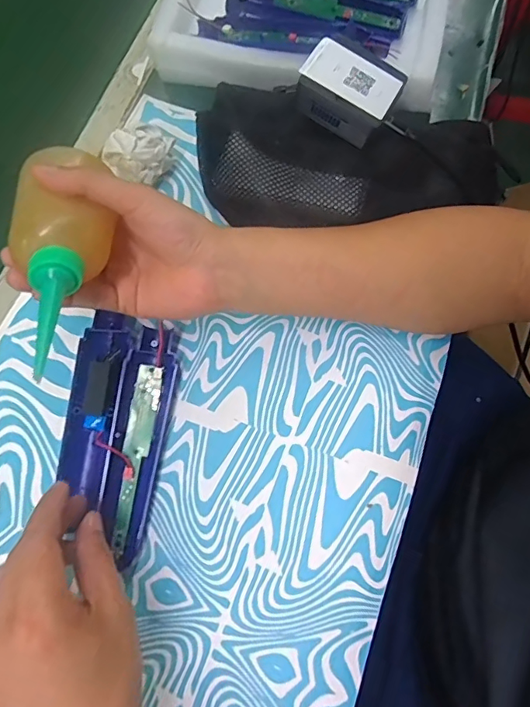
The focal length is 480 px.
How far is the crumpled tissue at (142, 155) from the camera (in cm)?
44.0
